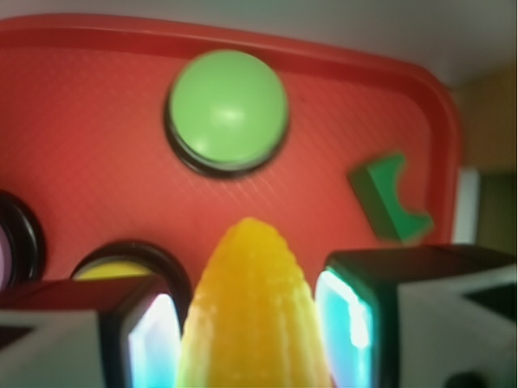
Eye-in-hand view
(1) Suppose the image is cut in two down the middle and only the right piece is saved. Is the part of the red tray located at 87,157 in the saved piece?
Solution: no
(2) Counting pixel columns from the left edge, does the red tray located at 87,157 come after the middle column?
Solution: no
